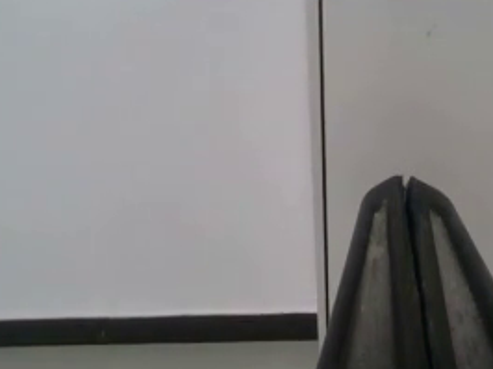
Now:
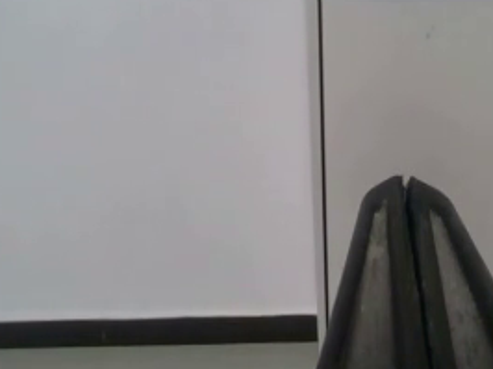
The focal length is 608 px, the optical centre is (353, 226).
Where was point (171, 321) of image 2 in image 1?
[171, 320]
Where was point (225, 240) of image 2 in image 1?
[225, 238]
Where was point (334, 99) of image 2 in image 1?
[334, 98]
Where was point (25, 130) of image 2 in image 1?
[24, 128]
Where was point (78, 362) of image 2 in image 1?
[78, 360]
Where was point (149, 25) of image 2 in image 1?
[148, 22]
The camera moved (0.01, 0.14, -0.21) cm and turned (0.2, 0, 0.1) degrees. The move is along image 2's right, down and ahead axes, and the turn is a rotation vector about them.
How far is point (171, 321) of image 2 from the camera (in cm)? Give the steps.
In image 1: (171, 320)
Lens distortion: small
Without the rotation = (171, 320) rotated by (-0.2, 0, -0.1) degrees = (171, 322)
Disparity in y = 322 - 321 = 1 px, too small to triangulate
Depth ~ 96.3 cm
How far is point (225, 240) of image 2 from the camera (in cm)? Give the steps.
In image 1: (225, 238)
Lens distortion: small
Without the rotation = (225, 238) rotated by (-0.2, 0, -0.1) degrees = (225, 240)
Disparity in x = 225 - 225 = 0 px, too small to triangulate
Depth ~ 86.8 cm
